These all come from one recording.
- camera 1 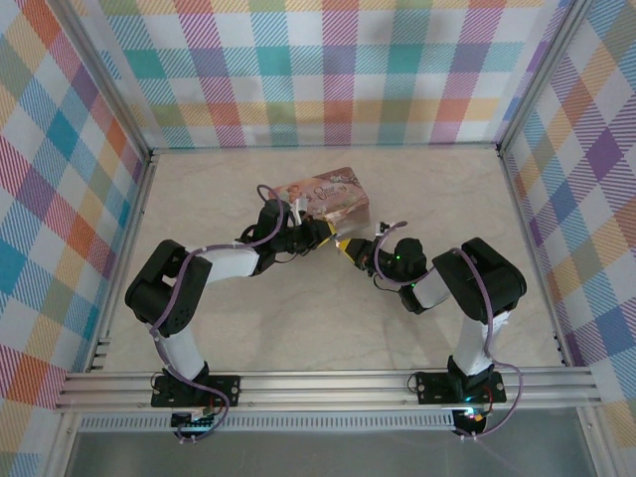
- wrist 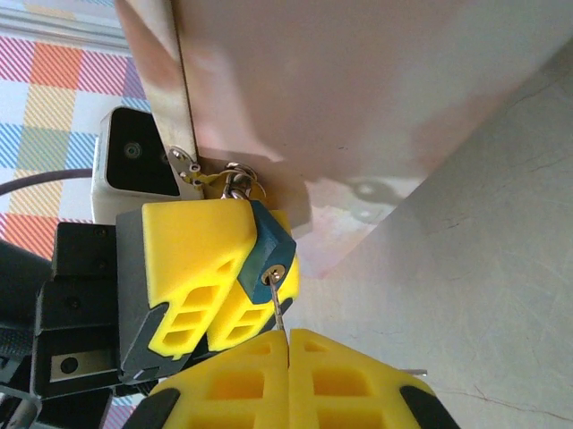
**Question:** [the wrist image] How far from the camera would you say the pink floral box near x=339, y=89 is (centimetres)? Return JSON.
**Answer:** {"result_cm": 8.2}

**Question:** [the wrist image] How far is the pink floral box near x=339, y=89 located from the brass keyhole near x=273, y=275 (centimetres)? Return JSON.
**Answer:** {"result_cm": 5.7}

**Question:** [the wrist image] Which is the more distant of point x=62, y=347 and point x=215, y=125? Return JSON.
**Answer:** {"result": "point x=62, y=347"}

